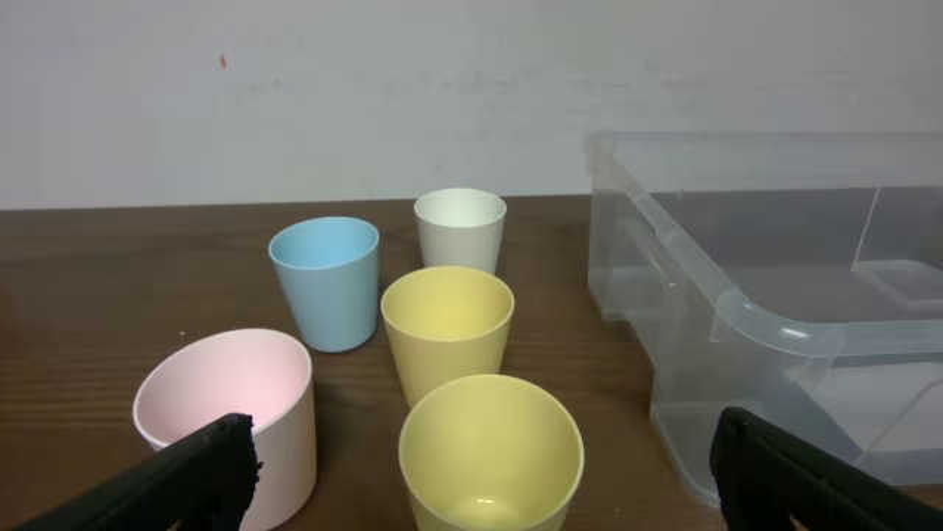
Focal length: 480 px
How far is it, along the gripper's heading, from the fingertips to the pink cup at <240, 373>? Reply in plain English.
Measured along the approach axis, the fingertips are short of the pink cup at <240, 373> by 5.3 inches.
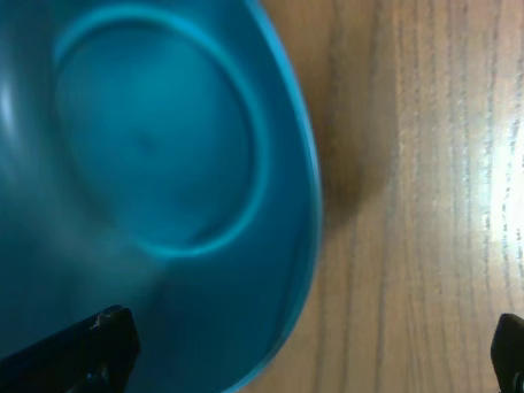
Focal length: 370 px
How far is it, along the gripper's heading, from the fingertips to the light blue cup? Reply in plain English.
Measured along the approach axis, the fingertips are short of the light blue cup by 3.3 inches.
